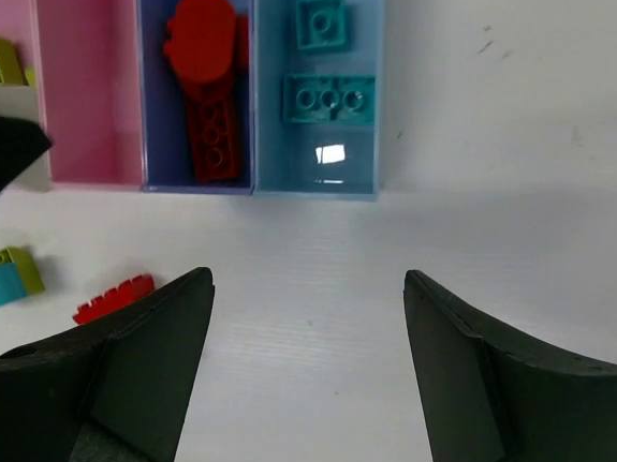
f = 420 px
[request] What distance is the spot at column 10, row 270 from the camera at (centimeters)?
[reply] ~35.4 cm
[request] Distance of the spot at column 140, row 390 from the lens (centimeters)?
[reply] ~9.5 cm
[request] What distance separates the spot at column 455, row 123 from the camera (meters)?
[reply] ~0.290 m
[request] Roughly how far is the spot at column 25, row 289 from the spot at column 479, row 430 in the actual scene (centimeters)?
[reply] ~39.8 cm
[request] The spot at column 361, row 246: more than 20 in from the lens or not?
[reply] no
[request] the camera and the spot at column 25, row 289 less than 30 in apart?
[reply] yes
